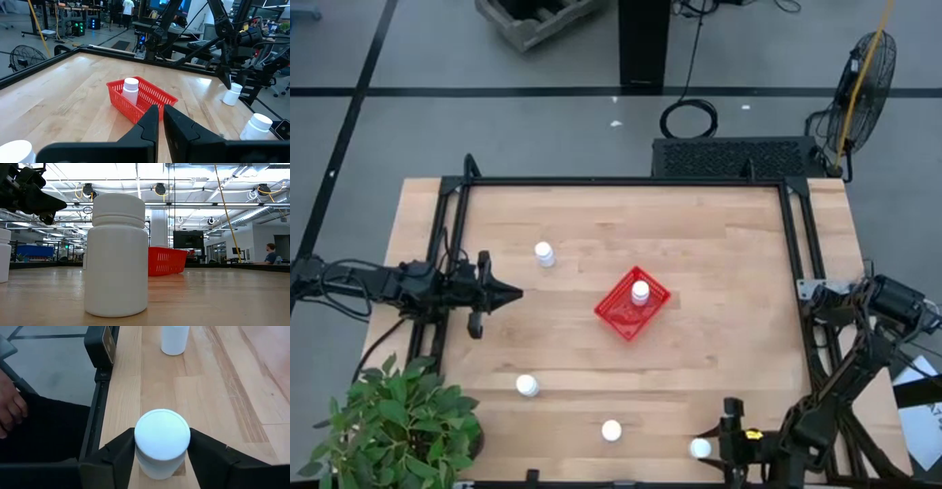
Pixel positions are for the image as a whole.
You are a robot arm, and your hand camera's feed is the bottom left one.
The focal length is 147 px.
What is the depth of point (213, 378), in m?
0.205
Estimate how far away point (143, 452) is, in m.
0.089
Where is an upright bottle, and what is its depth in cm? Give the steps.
Location: (161, 439)
Edge pixels: (135, 444), (189, 444)
Apparent size = 189 - 135 = 54 px
Physical size: about 3.3 cm
Distance from the camera = focal length * physical size / apparent size = 147 * 3.3 / 54 = 9.0 cm
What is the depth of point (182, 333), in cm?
20.6
